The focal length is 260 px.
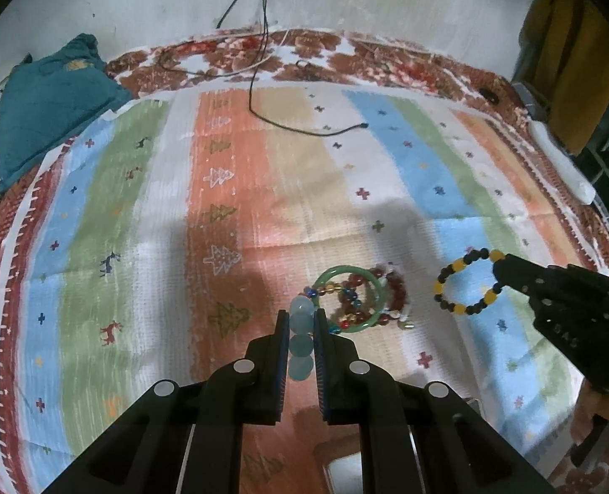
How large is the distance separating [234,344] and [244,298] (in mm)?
49

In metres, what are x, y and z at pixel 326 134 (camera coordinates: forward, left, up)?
(0.403, -0.037, 0.189)

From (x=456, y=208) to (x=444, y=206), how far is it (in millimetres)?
25

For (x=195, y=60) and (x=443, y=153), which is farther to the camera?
(x=195, y=60)

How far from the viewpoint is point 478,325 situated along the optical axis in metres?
0.256

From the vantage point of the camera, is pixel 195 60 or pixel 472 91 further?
pixel 472 91

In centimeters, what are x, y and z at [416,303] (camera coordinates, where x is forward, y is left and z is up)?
(26.7, -12.7, -6.3)

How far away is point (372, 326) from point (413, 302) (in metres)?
0.059

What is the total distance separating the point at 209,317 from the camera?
229 millimetres

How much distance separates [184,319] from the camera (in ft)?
0.733

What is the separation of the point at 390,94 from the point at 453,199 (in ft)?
1.193

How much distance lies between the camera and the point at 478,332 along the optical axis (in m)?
0.251

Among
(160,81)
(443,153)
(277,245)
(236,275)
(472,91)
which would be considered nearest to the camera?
(236,275)

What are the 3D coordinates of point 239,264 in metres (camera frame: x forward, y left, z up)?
(0.266, 0.068, -0.018)

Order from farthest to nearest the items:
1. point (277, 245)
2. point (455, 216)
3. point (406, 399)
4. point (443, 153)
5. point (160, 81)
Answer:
1. point (160, 81)
2. point (443, 153)
3. point (455, 216)
4. point (277, 245)
5. point (406, 399)

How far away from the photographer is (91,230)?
25.9 cm

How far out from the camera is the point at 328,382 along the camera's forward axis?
0.069m

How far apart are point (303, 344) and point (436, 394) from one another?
68 mm

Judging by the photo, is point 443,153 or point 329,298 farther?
point 443,153

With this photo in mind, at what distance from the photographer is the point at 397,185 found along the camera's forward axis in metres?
0.359

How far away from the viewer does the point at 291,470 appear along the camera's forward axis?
161 millimetres

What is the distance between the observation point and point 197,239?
27.2 cm

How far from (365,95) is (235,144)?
1.143 ft
